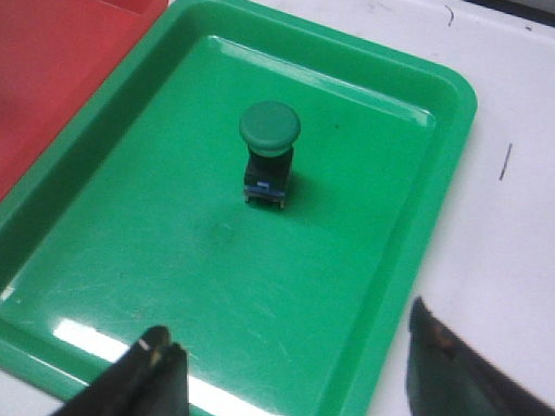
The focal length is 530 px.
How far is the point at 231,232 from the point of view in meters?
0.37

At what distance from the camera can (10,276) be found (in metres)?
0.34

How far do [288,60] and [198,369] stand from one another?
0.861 ft

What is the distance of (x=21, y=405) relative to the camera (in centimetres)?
30.7

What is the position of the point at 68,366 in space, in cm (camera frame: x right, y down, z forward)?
(-11.7, 8.9, 30.3)

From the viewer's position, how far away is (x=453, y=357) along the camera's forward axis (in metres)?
0.09

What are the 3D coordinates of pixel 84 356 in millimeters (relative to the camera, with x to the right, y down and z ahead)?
(-115, 89, 321)

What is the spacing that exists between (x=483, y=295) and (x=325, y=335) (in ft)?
0.36

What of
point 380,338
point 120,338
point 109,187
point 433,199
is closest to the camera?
point 380,338

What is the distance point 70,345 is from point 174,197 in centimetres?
11.9

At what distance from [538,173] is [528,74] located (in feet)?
0.33

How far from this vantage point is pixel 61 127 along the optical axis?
381 millimetres

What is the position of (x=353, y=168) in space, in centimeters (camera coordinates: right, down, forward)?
(5.7, -2.9, 39.9)

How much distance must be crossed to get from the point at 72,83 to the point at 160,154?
10.3 cm

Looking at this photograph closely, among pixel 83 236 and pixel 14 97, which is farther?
pixel 14 97

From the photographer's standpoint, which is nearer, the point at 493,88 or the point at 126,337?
the point at 126,337

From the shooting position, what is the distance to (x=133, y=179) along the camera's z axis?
38.7 cm

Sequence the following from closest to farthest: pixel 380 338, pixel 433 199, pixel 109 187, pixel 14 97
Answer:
1. pixel 380 338
2. pixel 433 199
3. pixel 109 187
4. pixel 14 97

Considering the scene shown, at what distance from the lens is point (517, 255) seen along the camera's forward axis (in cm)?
36.9

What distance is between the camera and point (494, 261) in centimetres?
36.7

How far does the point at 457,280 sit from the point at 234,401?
0.17 m

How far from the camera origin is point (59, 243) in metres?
0.36
